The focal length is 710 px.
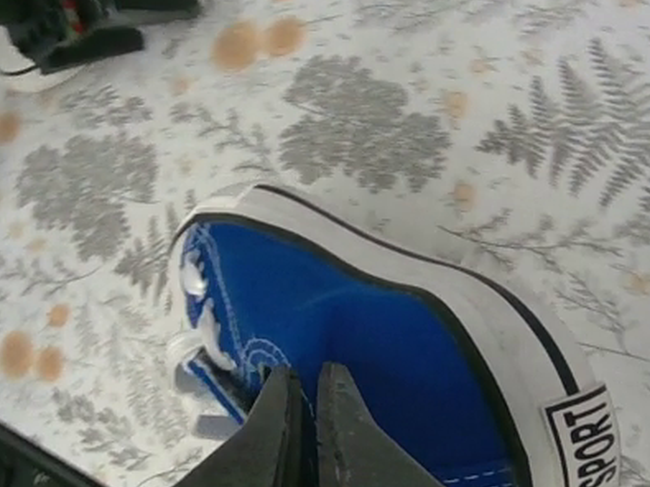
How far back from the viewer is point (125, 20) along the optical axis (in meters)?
0.443

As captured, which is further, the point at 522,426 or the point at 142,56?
the point at 142,56

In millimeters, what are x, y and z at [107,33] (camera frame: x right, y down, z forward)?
(-161, -155, 534)

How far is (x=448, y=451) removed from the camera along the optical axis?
0.141 metres

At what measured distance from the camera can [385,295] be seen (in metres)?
0.157

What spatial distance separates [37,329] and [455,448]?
1.649 ft

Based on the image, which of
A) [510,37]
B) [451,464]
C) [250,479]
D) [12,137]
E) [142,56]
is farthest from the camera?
[12,137]

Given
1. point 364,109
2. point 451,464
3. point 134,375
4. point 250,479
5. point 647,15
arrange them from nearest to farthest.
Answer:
point 250,479 → point 451,464 → point 647,15 → point 364,109 → point 134,375

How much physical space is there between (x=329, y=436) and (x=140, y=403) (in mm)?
442

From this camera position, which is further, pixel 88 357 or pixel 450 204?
pixel 88 357

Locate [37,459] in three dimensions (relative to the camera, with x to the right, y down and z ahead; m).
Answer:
(-0.225, 0.169, 0.542)

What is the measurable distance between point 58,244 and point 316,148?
0.240 metres

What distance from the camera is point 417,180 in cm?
44.7

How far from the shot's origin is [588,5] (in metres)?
0.421

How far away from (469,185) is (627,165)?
88 mm

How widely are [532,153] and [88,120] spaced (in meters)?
0.360

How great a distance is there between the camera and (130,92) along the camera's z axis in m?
0.572

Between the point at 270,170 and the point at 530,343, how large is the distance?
36.2 cm

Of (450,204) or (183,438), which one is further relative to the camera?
(183,438)

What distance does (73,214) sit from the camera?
0.575 m

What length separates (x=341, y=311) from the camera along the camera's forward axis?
15.8 centimetres

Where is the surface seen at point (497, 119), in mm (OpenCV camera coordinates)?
(103, -74, 432)

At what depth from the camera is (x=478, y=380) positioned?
0.144 m
